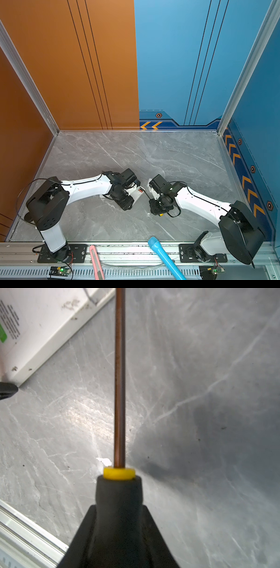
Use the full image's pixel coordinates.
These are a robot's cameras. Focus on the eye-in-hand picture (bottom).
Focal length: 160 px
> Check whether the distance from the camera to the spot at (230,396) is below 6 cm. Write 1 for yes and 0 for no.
0
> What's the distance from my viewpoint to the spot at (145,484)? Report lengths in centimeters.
13.0
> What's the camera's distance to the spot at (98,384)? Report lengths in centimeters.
11.2
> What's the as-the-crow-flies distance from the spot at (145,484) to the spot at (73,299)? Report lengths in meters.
0.127
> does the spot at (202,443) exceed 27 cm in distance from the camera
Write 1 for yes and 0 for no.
0
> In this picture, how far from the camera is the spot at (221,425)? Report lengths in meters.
0.107
